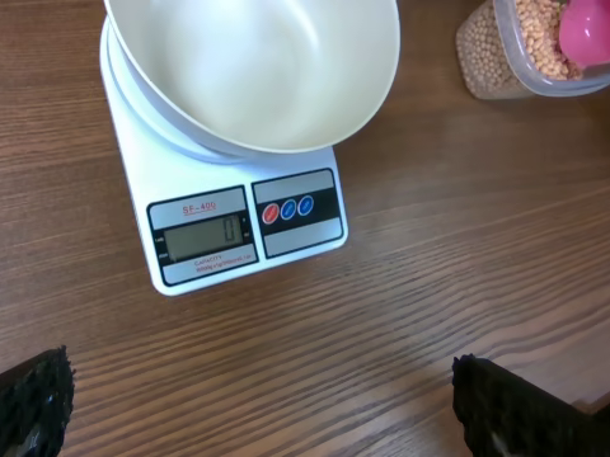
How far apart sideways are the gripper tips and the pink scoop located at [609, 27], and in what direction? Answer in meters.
Right: 0.265 meters.
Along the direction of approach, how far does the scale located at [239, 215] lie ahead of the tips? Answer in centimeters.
19.0 centimeters.
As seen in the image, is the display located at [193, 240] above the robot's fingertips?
Yes.
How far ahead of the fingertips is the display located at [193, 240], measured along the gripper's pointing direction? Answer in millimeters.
171 millimeters.
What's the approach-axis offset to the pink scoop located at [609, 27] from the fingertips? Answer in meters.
0.290 meters.
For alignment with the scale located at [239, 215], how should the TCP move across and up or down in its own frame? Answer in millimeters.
Left: 23 millimeters, then down: 45 millimeters.
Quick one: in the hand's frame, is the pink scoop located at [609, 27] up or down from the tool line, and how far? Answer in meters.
Up: 0.074 meters.
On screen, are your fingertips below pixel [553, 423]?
No.
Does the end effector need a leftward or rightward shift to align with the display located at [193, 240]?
Left.
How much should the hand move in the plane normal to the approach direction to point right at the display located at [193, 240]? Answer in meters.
Left: 0.052 meters, then down: 0.055 meters.
